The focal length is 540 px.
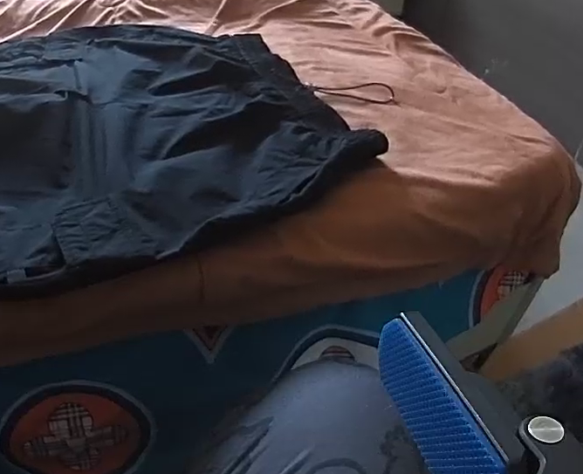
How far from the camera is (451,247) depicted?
1.124ft

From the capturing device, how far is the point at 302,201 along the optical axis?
0.317m

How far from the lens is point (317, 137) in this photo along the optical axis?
0.358m

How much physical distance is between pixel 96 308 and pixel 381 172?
190mm

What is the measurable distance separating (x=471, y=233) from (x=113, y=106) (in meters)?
0.264

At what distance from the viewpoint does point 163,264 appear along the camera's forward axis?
11.53 inches

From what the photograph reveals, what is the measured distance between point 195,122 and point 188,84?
0.066m

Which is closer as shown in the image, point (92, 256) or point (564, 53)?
point (92, 256)

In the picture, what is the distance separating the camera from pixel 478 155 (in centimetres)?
36.3

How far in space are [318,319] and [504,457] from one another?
0.933 ft

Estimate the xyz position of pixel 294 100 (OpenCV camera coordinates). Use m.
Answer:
(0.004, -0.099, 0.395)

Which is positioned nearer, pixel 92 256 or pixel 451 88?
pixel 92 256

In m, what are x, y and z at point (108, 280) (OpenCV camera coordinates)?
(-0.096, 0.024, 0.282)

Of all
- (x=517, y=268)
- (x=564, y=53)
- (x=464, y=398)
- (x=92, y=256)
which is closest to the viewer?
(x=464, y=398)

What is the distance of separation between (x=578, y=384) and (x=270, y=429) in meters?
0.794

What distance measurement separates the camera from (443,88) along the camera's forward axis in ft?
1.453

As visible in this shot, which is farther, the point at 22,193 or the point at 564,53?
the point at 564,53

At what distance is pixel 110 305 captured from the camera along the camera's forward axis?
28.7cm

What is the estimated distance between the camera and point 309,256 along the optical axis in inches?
12.28

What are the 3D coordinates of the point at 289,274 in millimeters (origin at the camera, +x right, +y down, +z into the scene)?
(-1, 21, 310)

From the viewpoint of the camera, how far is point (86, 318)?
28.4 centimetres

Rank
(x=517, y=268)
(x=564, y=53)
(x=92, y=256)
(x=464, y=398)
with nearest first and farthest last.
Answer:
(x=464, y=398) < (x=92, y=256) < (x=517, y=268) < (x=564, y=53)

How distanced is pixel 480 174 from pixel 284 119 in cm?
14.1
